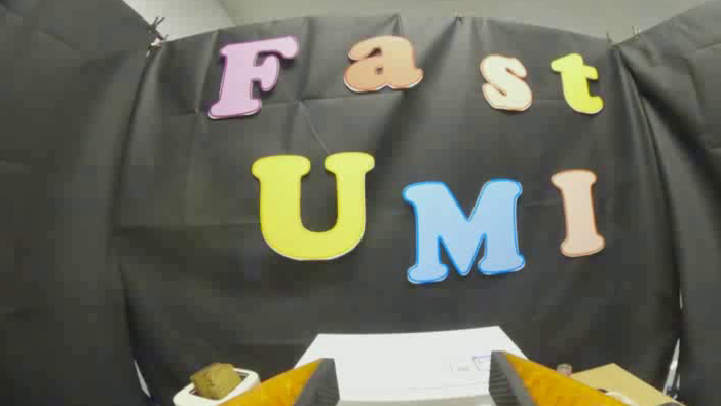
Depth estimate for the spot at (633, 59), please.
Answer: 915 millimeters
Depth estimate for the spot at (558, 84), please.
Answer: 1001 millimeters
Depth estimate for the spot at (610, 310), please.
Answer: 822 millimeters
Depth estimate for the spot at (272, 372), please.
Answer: 824 millimeters
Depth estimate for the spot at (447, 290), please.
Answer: 890 millimeters
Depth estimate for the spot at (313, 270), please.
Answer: 898 millimeters
